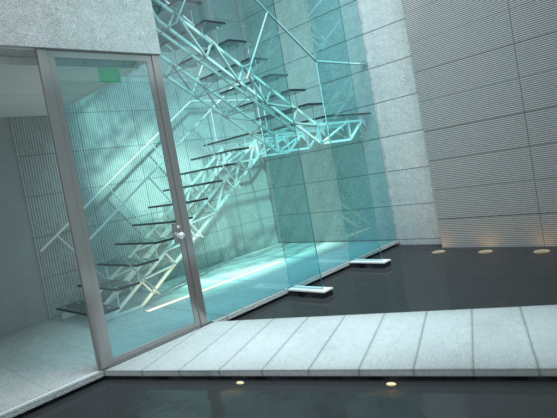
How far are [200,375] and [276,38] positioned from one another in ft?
8.73

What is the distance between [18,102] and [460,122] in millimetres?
4070

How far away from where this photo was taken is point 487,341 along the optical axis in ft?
8.15

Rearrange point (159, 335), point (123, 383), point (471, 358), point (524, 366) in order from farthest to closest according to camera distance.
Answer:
point (159, 335) > point (123, 383) > point (471, 358) > point (524, 366)

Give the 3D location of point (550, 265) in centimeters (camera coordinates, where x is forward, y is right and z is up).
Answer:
(381, 215, -58)

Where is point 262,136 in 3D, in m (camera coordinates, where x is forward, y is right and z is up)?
(4.26, -0.14, 0.49)

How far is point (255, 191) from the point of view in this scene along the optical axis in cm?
414

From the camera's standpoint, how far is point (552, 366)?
6.96 ft

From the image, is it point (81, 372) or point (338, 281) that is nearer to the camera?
point (81, 372)

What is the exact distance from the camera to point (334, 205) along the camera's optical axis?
16.1ft

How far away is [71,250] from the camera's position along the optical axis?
4941 mm

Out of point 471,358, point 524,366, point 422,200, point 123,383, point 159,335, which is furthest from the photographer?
point 422,200

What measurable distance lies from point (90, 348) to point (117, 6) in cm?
247

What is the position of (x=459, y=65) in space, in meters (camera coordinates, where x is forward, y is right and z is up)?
(4.69, 1.76, 1.24)

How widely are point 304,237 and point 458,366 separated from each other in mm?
1999

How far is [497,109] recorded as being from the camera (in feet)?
14.8

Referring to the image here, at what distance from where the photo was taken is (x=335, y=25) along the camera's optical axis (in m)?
4.69

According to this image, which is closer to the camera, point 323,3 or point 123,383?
point 123,383

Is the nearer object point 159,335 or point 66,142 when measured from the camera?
point 66,142

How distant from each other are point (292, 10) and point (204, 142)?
180cm

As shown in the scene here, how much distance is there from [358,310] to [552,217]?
213 cm

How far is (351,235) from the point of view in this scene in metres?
4.95

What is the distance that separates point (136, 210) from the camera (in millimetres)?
3335
